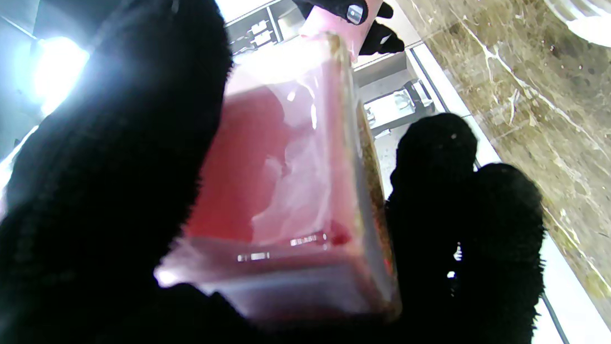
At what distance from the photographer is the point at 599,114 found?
0.806ft

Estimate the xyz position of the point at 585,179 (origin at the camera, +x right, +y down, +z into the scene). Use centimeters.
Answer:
(27.8, 0.8, 30.0)

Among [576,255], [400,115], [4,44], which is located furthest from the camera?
[4,44]

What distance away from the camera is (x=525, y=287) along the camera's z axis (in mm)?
87

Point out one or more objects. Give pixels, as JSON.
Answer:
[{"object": "jar", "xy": [289, 192]}]

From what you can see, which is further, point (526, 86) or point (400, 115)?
point (400, 115)

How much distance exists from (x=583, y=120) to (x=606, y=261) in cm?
16.8

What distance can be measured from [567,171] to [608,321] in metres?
0.213

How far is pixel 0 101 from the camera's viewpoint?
227.7 centimetres

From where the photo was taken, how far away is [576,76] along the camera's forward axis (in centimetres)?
25.3

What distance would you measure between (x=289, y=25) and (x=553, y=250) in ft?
2.910

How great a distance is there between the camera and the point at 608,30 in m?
0.101

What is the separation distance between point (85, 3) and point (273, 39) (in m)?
2.692

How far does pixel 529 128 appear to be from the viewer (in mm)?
361

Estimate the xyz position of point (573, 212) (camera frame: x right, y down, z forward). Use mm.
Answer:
(307, 46, 344)

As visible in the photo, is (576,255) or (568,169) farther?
(576,255)

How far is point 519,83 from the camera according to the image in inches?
13.44

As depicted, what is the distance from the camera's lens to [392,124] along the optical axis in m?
0.697
